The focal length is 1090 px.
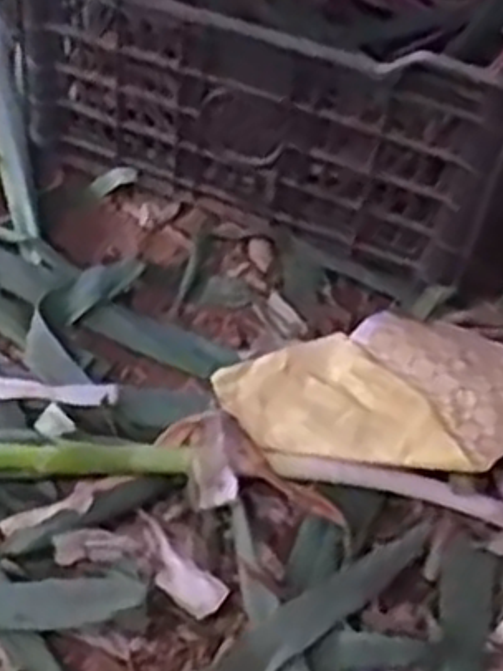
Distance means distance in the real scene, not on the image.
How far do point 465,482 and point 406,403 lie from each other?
78 mm

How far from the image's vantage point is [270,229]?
1.061 metres

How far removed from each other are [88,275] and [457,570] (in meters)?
0.408

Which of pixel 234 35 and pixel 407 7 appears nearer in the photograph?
pixel 234 35

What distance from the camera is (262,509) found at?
2.997 feet

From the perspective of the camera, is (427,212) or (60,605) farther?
(427,212)

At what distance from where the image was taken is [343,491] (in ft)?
2.970

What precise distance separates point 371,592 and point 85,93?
1.728 feet

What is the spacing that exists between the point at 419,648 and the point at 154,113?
52.3 cm

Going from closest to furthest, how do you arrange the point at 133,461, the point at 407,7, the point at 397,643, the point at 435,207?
the point at 397,643, the point at 133,461, the point at 435,207, the point at 407,7

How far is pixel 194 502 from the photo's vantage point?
886 mm

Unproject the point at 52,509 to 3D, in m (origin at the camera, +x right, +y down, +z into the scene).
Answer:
(-0.157, 0.136, 0.854)

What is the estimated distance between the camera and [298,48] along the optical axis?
894 mm

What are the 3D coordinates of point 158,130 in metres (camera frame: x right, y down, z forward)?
(-0.089, -0.195, 1.028)

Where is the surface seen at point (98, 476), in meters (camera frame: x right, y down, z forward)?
(-0.124, 0.114, 0.882)

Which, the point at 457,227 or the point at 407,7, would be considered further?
the point at 407,7

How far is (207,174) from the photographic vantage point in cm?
104.7

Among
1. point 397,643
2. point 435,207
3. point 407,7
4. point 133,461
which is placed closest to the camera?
point 397,643

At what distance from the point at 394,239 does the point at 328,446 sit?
0.227 m

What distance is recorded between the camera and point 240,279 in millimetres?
1030

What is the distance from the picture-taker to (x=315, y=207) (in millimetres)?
1027

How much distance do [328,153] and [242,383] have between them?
222mm

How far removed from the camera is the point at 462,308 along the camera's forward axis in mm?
1023
